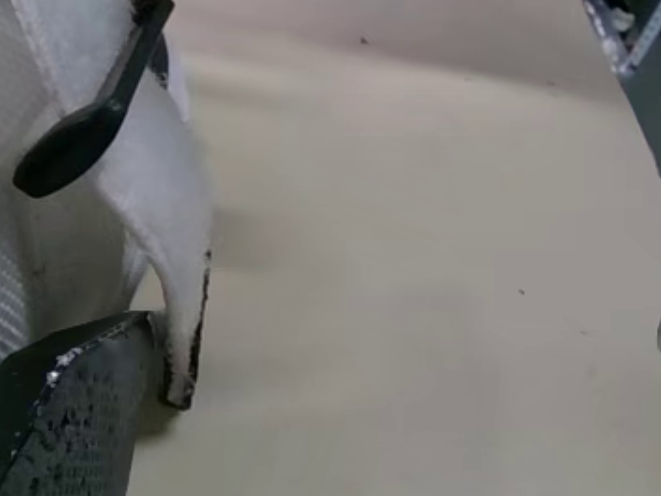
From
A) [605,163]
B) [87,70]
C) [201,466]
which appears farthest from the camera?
[605,163]

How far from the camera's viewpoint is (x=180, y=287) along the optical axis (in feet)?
0.34

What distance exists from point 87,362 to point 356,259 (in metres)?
0.09

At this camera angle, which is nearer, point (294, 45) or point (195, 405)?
point (195, 405)

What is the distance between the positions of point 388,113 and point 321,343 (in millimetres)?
82

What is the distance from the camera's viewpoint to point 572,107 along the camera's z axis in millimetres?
222

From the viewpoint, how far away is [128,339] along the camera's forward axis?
0.313ft

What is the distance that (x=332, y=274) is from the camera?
0.525 feet

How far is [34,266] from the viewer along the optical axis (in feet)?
0.31

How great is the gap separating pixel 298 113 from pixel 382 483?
0.341 ft

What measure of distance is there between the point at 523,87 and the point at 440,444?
4.99 inches

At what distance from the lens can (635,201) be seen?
19.7 centimetres

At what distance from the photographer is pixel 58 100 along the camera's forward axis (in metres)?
0.09

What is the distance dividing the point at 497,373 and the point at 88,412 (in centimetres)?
9.4

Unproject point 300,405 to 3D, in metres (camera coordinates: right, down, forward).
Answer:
(-0.006, 0.030, 0.138)

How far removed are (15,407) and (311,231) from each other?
0.341ft

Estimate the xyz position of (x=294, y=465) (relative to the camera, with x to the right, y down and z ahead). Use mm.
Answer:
(-6, 39, 131)

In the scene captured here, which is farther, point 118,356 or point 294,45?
point 294,45

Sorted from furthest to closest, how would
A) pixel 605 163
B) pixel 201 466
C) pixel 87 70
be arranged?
pixel 605 163, pixel 201 466, pixel 87 70

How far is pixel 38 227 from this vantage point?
95mm

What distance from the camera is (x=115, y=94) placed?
85mm

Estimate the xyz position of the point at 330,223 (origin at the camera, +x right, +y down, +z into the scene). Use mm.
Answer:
(0, -5, 171)

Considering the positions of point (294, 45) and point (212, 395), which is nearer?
point (212, 395)
